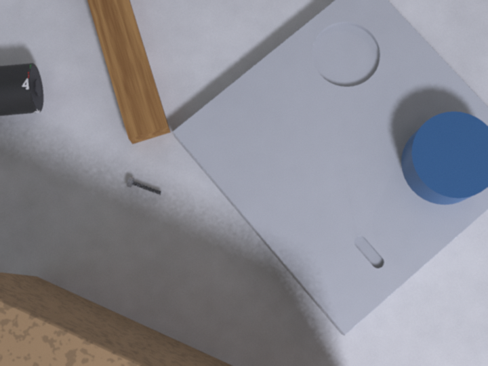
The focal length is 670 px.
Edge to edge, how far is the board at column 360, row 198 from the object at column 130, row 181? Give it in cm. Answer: 3.0
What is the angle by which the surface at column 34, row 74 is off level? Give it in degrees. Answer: 90
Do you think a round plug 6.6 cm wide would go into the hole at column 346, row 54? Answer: no
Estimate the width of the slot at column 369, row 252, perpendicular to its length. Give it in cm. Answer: 0.8
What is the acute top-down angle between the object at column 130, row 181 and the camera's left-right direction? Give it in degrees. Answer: 20
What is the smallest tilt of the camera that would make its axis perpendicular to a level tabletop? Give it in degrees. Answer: 10
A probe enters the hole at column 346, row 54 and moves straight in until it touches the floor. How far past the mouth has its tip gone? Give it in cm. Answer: 0.4
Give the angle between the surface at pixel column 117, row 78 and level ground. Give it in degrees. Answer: 0
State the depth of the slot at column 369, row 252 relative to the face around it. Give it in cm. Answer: 0.4
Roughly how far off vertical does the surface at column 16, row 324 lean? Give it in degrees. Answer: 90
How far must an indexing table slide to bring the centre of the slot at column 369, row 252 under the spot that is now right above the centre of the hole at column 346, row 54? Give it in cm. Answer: 13.3
